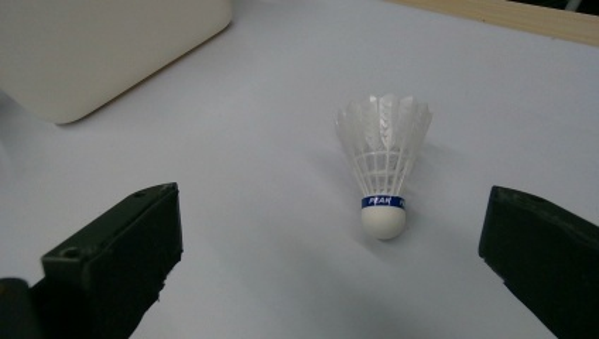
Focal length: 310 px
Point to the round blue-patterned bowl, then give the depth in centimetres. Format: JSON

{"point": null, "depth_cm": null}

Tell me the distance from the viewpoint to the spot at pixel (540, 187). Give it in centimetres. Format: JSON

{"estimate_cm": 18.4}

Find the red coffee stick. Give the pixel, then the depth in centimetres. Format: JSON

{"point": null, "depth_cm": null}

